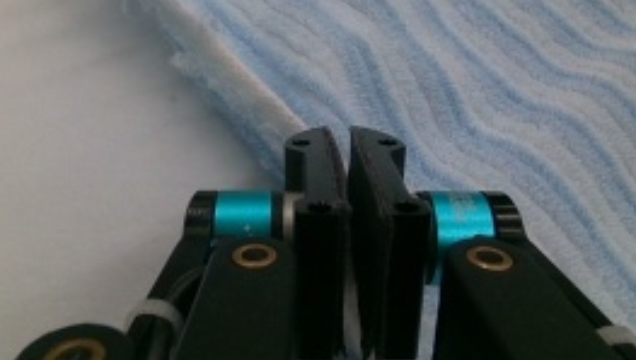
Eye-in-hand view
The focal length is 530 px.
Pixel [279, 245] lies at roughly 7.4 cm from the camera.
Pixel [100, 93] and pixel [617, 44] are 15.7 cm apart.
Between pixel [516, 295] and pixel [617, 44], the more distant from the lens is pixel [617, 44].
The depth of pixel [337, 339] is 8.5 cm.
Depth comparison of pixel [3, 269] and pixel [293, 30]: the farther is pixel [293, 30].
